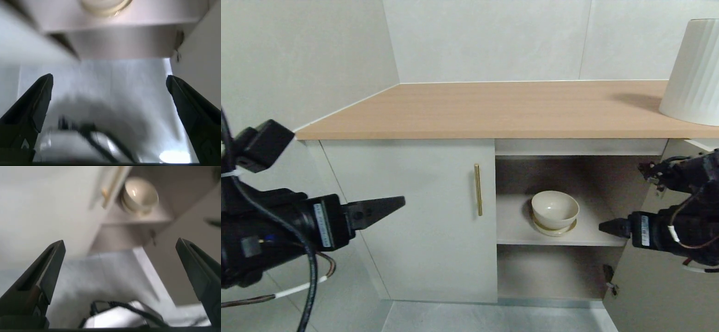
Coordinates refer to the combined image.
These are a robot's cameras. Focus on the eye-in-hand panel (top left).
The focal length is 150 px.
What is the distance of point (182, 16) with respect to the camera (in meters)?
0.356

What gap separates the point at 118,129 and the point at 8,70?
0.653 meters

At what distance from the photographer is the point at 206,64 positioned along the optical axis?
1.075 ft

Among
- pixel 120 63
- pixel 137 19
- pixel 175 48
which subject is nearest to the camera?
pixel 137 19

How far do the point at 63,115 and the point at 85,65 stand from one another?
0.993 ft

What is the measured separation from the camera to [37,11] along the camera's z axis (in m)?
0.425

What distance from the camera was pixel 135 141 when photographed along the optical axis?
730 mm

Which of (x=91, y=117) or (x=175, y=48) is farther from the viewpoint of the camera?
(x=91, y=117)

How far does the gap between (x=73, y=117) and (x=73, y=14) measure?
1.819ft

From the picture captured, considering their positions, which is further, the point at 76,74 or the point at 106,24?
the point at 76,74

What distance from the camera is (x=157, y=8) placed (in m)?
0.373

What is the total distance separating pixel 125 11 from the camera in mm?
390

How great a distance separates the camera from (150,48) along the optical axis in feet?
2.099

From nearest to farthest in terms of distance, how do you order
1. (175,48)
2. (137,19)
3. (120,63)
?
(137,19) → (175,48) → (120,63)

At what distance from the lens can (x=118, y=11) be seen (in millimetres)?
392

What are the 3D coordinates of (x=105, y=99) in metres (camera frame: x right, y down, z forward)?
(-0.029, 0.085, 0.785)

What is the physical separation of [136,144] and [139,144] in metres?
0.013

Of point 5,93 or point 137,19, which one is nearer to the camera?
point 137,19

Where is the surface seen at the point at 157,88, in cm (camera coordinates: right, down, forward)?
(22.0, 2.7, 73.1)

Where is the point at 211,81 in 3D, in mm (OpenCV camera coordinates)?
(201, -2, 314)

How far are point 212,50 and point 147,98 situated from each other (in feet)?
1.495

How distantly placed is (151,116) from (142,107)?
0.193ft

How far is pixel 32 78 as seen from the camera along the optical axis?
2.894 feet
